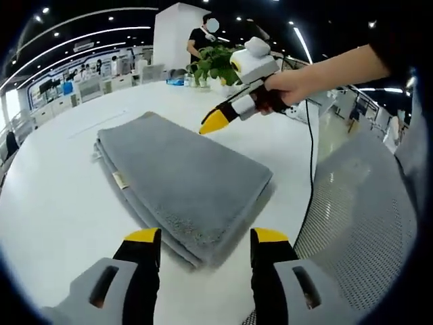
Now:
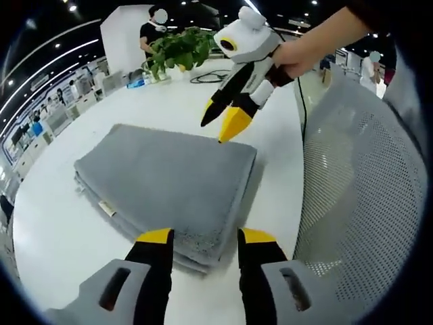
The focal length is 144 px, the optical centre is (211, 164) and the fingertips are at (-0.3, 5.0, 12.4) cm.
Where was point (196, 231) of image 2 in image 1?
[199, 225]
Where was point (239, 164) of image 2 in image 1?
[254, 181]
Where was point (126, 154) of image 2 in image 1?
[153, 140]
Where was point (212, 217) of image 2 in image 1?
[217, 218]
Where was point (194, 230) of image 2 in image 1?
[197, 224]
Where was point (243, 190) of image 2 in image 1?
[251, 204]
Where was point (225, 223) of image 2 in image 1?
[228, 226]
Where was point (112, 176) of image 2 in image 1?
[134, 154]
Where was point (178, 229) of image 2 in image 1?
[184, 218]
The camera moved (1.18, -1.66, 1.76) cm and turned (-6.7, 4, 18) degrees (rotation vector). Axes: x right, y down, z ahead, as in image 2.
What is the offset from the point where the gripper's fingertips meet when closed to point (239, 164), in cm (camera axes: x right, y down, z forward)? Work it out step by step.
In image 1: (254, 181)
Lens distortion: small
With the camera's turn undone = (254, 181) rotated by (6.7, -4, -18) degrees = (244, 152)
Disparity in y = 152 - 164 = -12 px
Pixels from centre = 152 - 164 = -12 px
Depth = (focal length * move down - pixels from centre * move ahead) / disparity = (144 * (-1.66) - (-12) * 1.76) / (-12) = (-239.04 - (-21.12)) / (-12) = -217.92 / (-12) = 18.2 cm
Right of the camera = (x - centre x) * depth / focal length = (239 - 211) * 18.2 / 144 = 3.5 cm
Down from the camera = (y - centre y) * depth / focal length = (164 - 164) * 18.2 / 144 = 0.0 cm
Offset = (right, down, depth) - fingertips = (3.5, 0.0, 18.2) - (-0.3, 5.0, 12.4) = (3.8, -5.0, 5.8) cm
Between the fingers? no
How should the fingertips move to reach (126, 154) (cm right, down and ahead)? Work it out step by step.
In image 1: (153, 140)
Lens distortion: too large to triangulate
Depth ≈ 22.9 cm
Right of the camera ≈ -15.4 cm
Down from the camera ≈ -2.0 cm
Offset = (right, down, depth) - fingertips = (-15.4, -2.0, 22.9) - (-0.3, 5.0, 12.4) = (-15.1, -7.0, 10.5) cm
Between the fingers? no
